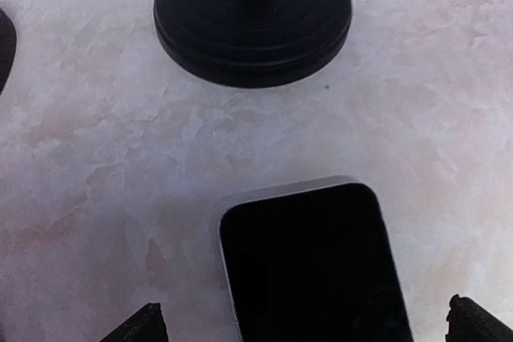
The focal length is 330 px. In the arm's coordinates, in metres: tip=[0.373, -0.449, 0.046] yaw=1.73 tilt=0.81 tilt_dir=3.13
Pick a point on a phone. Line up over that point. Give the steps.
Phone: at (317, 297)
Spot straight below the gripper: (293, 312)
Offset right in the picture: about 0.010 m
Offset up in the picture: about 0.005 m
Picture right, in the arm's axes = (cos(yaw), sin(yaw)) = (cos(1.73), sin(1.73)) = (-0.159, 0.987)
Picture up, in the arm's axes = (-sin(yaw), cos(yaw)) = (-0.987, -0.159)
Move = offset right * picture right + offset up * picture up = 0.010 * (-0.159, 0.987) + 0.005 * (-0.987, -0.159) = (-0.007, 0.009) m
New position = tip + move = (0.373, -0.449) + (-0.007, 0.009) = (0.366, -0.440) m
Length of the move = sqrt((-0.007)^2 + 0.009^2) = 0.011 m
Already lined up (within 0.02 m)? 0.011 < 0.02, so yes
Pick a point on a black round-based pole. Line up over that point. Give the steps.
Black round-based pole: at (252, 11)
Spot straight below the gripper: (293, 312)
Offset right in the picture: about -0.021 m
Offset up in the picture: about 0.138 m
Picture right, in the arm's axes = (cos(yaw), sin(yaw)) = (cos(1.73), sin(1.73)) = (-0.159, 0.987)
Picture up, in the arm's axes = (-sin(yaw), cos(yaw)) = (-0.987, -0.159)
Move = offset right * picture right + offset up * picture up = -0.021 * (-0.159, 0.987) + 0.138 * (-0.987, -0.159) = (-0.133, -0.043) m
New position = tip + move = (0.373, -0.449) + (-0.133, -0.043) = (0.240, -0.492) m
Length of the move = sqrt((-0.133)^2 + (-0.043)^2) = 0.140 m
Already lined up (within 0.02 m)? 0.140 >= 0.02, so no
